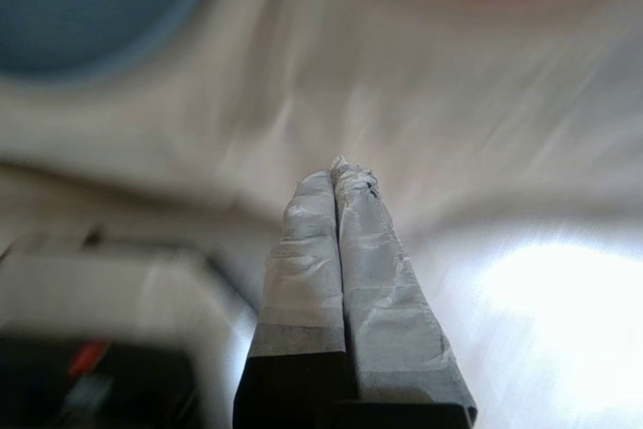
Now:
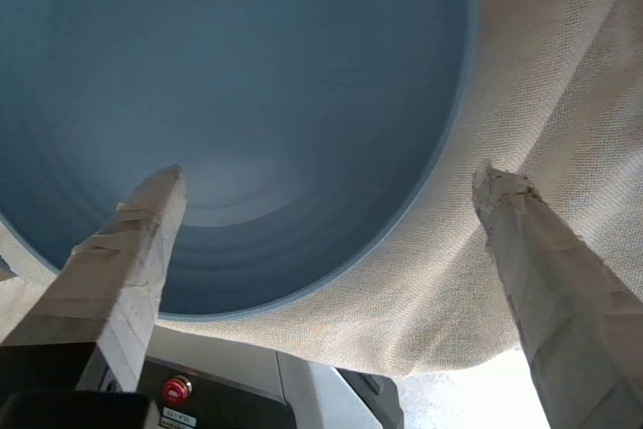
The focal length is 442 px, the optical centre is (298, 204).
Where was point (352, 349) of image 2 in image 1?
[181, 123]
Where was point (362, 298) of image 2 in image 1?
[181, 74]
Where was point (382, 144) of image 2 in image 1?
out of view
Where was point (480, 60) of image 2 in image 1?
out of view
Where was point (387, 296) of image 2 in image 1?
[197, 71]
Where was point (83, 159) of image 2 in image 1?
[0, 22]
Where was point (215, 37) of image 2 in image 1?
out of view
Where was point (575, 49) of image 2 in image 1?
out of view
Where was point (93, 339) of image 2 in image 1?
on the gripper
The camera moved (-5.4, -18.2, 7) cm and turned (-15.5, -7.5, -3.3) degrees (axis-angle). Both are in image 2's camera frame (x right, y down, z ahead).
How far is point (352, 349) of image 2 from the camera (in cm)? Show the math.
In image 1: (181, 123)
Lens distortion: small
With the camera's turn undone = (181, 123) rotated by (15.5, 7.5, 3.3) degrees = (242, -12)
Shift in y = -12 - 349 = -361 px
Pixels from centre = -12 - 204 = -216 px
Depth = (focal length × move down - pixels from centre × move ahead) / shift = (442 × (-18.2) - (-216) × 7) / (-361) = (-8044.4 - (-1512)) / (-361) = -6532.4 / (-361) = 18.1 cm
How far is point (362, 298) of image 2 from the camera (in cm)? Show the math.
In image 1: (181, 74)
Lens distortion: small
With the camera's turn undone = (181, 74) rotated by (15.5, 7.5, 3.3) degrees = (243, -71)
Shift in y = -71 - 298 = -369 px
Pixels from centre = -71 - 204 = -275 px
Depth = (focal length × move down - pixels from centre × move ahead) / shift = (442 × (-18.2) - (-275) × 7) / (-369) = (-8044.4 - (-1925)) / (-369) = -6119.4 / (-369) = 16.6 cm
